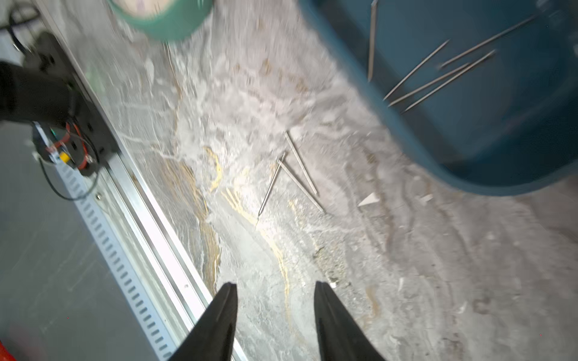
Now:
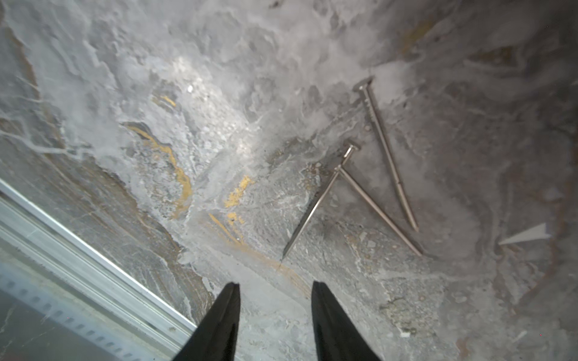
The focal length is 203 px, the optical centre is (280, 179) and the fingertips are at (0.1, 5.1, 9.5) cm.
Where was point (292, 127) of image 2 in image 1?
[264, 147]
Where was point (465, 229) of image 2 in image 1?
[340, 197]
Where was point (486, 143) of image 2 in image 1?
[334, 154]
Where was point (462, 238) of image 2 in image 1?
[341, 202]
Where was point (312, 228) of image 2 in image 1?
[272, 197]
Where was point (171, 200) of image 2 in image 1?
[211, 181]
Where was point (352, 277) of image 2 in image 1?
[294, 231]
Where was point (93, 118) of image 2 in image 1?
[191, 143]
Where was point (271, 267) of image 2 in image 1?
[252, 224]
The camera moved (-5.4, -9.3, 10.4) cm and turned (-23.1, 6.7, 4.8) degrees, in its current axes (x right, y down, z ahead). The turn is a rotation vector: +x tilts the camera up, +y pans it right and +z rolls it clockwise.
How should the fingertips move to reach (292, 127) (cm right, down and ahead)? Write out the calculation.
Match in image 1: (264, 147)
Lens distortion: small
Corrected for the turn = (264, 147) rotated by (23.1, -6.7, -4.8) degrees = (228, 53)
Disparity in y = 53 − 127 = -74 px
Pixels from centre = 53 − 179 = -126 px
Depth = (focal length × move down − pixels from centre × move ahead) / disparity = (203 × (-9.3) − (-126) × 10.4) / (-74) = (-1887.9 − (-1310.4)) / (-74) = -577.5 / (-74) = 7.8 cm
Right of the camera = (x − centre x) × depth / focal length = (292 − 280) × 7.8 / 203 = 0.5 cm
Down from the camera = (y − centre y) × depth / focal length = (127 − 179) × 7.8 / 203 = -2.0 cm
Offset = (right, down, depth) − fingertips = (0.5, -2.0, 7.8) − (0.1, 5.1, 9.5) = (0.4, -7.1, -1.7) cm
Is that point where the fingertips would close? no
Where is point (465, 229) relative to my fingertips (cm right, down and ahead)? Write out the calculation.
Match in image 1: (340, 197)
Lens distortion: small
Corrected for the turn = (340, 197) rotated by (23.1, -6.7, -4.8) degrees = (315, 109)
Disparity in x = 315 − 465 = -150 px
Pixels from centre = 315 − 280 = 35 px
Depth = (focal length × move right − pixels from centre × move ahead) / disparity = (203 × (-5.4) − 35 × 10.4) / (-150) = (-1096.2 − 364) / (-150) = -1460.2 / (-150) = 9.7 cm
Right of the camera = (x − centre x) × depth / focal length = (465 − 280) × 9.7 / 203 = 8.8 cm
Down from the camera = (y − centre y) × depth / focal length = (229 − 179) × 9.7 / 203 = 2.4 cm
Offset = (right, down, depth) − fingertips = (8.8, 2.4, 9.7) − (0.1, 5.1, 9.5) = (8.7, -2.7, 0.2) cm
Is that point where the fingertips would close? no
